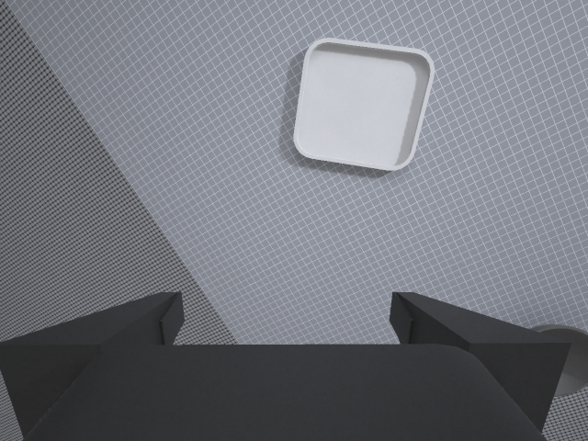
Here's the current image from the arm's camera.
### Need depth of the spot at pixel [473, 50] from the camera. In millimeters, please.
Estimated at 295 mm.

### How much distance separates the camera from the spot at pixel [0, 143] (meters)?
1.375 m, roughly.

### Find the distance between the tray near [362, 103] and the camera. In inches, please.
Around 12.5 in.

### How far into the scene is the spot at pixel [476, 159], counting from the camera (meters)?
Somewhere near 0.321 m.

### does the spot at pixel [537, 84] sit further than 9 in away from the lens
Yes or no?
yes

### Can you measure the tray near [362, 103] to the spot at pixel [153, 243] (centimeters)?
Best guess: 135.2 cm.

